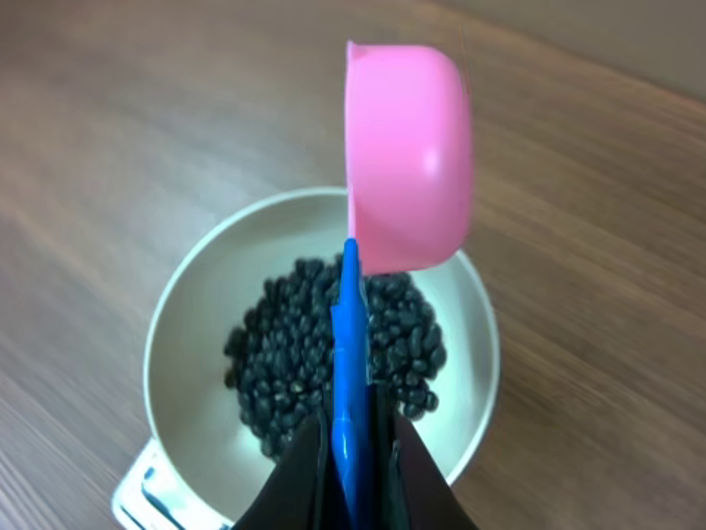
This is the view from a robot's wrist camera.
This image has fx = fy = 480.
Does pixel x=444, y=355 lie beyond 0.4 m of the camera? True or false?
False

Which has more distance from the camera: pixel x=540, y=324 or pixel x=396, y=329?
Pixel x=540, y=324

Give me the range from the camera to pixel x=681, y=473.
0.271 m

